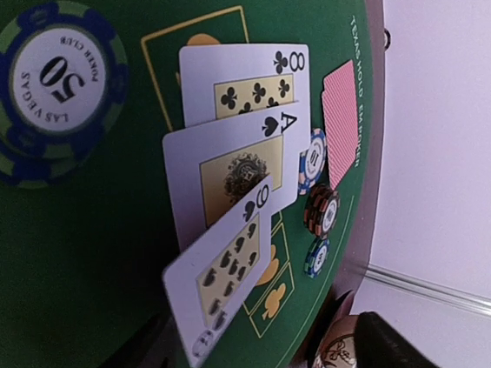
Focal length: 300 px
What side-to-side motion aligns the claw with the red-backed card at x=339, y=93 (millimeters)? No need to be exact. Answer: About 61mm to the right, I think.
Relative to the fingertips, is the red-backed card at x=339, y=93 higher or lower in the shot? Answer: The red-backed card at x=339, y=93 is higher in the shot.
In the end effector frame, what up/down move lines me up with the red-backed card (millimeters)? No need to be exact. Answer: The red-backed card is 55mm up.
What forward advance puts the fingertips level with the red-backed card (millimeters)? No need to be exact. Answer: Still 173mm.
